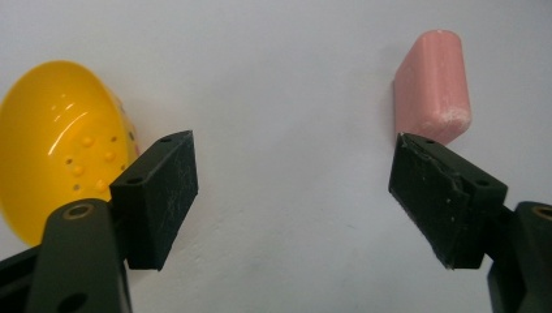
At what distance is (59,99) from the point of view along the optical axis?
0.188 m

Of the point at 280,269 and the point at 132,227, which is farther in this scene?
the point at 280,269

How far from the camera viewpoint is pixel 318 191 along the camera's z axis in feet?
0.670

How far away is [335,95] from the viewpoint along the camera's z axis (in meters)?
0.235

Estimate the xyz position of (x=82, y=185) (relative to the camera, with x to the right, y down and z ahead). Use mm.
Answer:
(-126, 19, 182)

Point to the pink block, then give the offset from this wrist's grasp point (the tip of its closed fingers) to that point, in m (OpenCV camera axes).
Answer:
[432,88], offset (0.094, -0.039, 0.069)

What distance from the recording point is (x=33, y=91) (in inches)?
7.07

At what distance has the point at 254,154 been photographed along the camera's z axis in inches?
8.48

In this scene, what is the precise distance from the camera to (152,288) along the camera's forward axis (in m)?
0.181

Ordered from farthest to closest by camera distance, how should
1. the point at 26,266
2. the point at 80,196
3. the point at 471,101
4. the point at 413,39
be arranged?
1. the point at 413,39
2. the point at 471,101
3. the point at 80,196
4. the point at 26,266

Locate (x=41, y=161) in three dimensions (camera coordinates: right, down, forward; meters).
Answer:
(-0.149, 0.003, 0.178)

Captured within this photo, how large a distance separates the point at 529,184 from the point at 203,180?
0.782 feet

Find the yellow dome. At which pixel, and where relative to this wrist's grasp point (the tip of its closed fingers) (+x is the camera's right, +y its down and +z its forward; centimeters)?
(61, 140), offset (-15.0, -0.7, 8.2)

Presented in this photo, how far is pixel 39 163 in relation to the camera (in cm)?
17.7

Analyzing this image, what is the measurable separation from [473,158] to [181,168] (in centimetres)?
21.7

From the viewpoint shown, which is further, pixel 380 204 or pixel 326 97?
pixel 326 97

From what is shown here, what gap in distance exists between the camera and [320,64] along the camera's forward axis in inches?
9.73

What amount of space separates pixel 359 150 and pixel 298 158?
0.047 meters

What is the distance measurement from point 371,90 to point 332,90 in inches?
1.29
